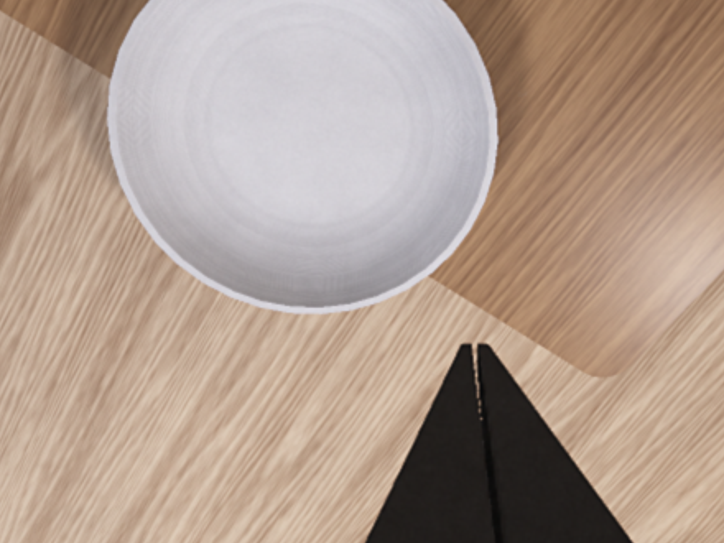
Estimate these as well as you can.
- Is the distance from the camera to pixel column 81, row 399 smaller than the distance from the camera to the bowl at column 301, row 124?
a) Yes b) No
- b
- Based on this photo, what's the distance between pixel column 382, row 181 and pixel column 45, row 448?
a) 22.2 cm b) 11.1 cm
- a
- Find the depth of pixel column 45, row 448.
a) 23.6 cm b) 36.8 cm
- b
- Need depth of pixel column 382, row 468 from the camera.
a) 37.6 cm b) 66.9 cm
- a
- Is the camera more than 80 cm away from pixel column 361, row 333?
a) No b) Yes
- a
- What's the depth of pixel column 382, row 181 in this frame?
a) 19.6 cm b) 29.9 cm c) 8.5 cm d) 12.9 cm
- b
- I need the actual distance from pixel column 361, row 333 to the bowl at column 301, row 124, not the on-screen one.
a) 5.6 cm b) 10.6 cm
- b
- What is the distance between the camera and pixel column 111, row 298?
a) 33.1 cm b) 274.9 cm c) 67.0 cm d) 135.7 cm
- a
